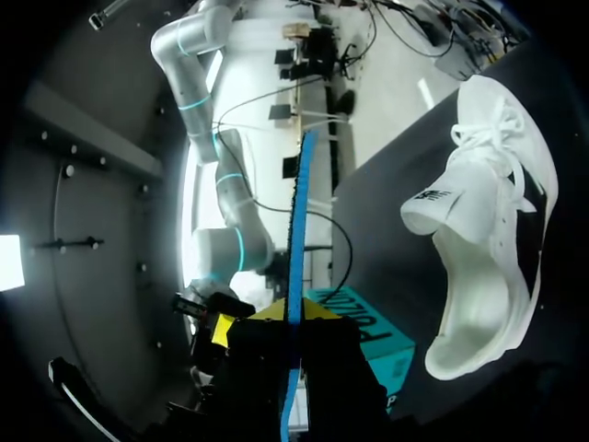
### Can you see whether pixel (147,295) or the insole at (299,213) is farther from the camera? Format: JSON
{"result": "pixel (147,295)"}

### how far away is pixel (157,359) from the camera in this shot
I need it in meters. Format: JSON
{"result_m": 2.1}

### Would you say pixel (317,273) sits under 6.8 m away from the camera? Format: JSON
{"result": true}

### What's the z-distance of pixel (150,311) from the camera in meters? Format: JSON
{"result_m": 2.4}

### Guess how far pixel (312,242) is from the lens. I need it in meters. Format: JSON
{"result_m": 3.1}

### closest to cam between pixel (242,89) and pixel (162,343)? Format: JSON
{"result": "pixel (162,343)"}

